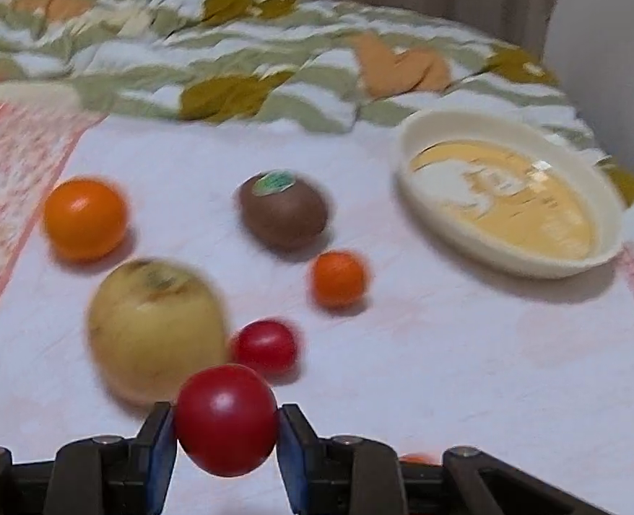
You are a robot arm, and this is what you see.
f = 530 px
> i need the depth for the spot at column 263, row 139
44.1 centimeters or so.
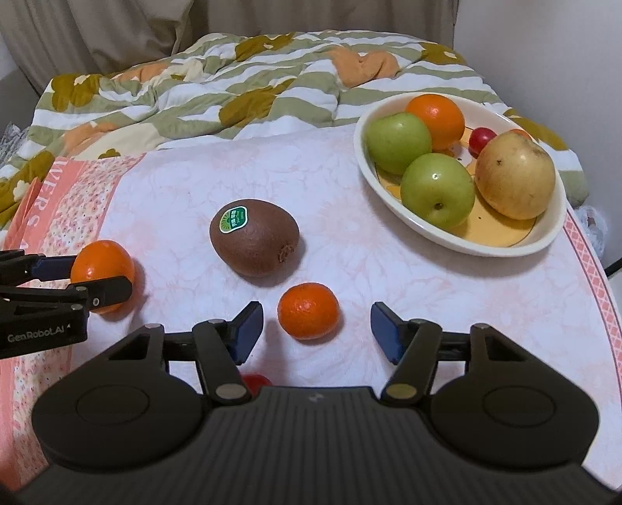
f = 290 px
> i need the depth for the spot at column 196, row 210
23.4 centimeters or so.
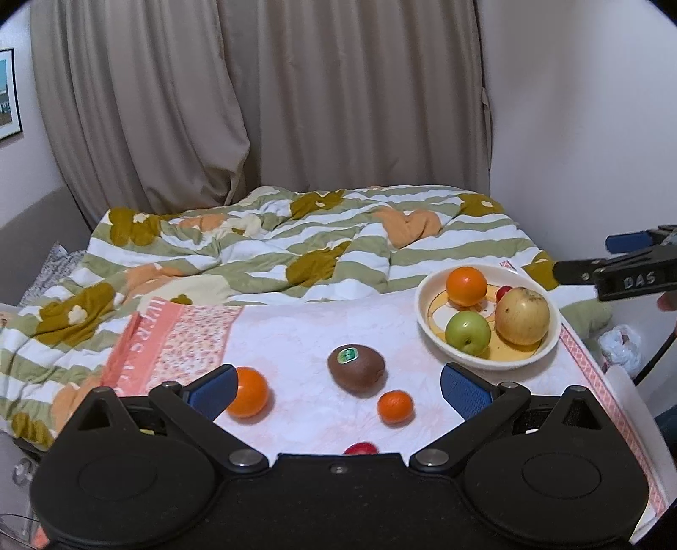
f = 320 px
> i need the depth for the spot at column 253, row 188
139.9 centimeters or so.
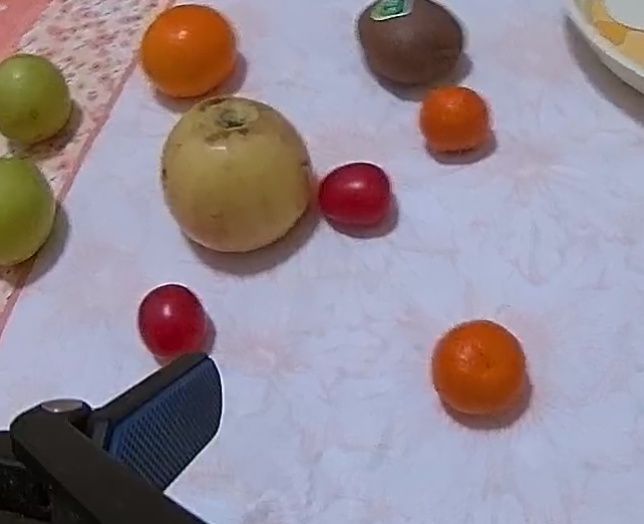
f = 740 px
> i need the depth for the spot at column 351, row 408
30.6 centimeters or so.
